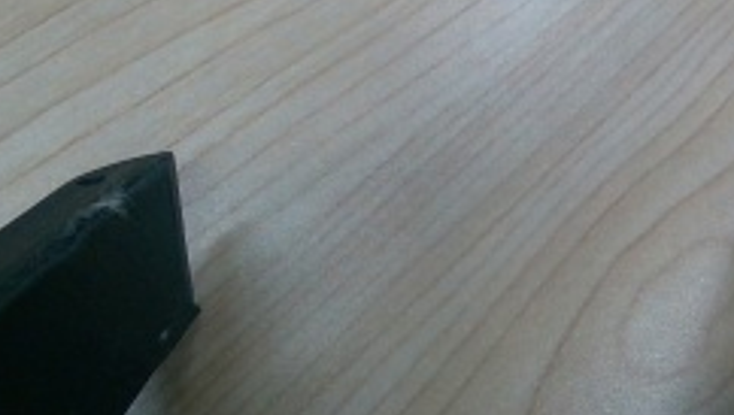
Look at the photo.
Q1. How far is point (541, 137) from me, looking through this camera?
A. 70 millimetres
B. 106 millimetres
A1. B. 106 millimetres

Q2. How far away from the viewer does point (31, 53) sit?
A. 123 millimetres
B. 199 millimetres
A2. A. 123 millimetres

Q3. Would you say point (629, 4) sits under 80 millimetres away from the camera?
A. No
B. Yes
A3. A. No

Q4. Find the distance between point (198, 183) and the camera.
A. 111 millimetres
B. 76 millimetres
A4. A. 111 millimetres

Q5. Is it more than 80 millimetres from the camera to point (577, 65)?
A. Yes
B. No
A5. A. Yes

Q6. Checking: how far is point (638, 386) from my camera right now?
A. 30 millimetres
B. 53 millimetres
C. 17 millimetres
D. 93 millimetres
A6. D. 93 millimetres

Q7. Could you estimate how far point (356, 265) is from the camera?
A. 222 millimetres
B. 1021 millimetres
C. 476 millimetres
D. 103 millimetres
A7. D. 103 millimetres

